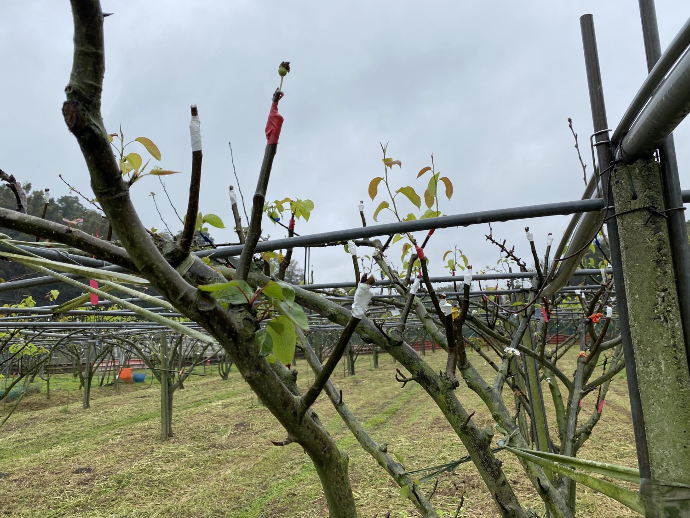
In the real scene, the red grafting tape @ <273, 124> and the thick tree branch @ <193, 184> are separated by 5.0 inches, point to point.
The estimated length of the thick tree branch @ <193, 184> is 7.3 inches.
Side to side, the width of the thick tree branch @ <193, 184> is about 0.6 inches.
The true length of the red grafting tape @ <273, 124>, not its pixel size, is 2.0 inches.
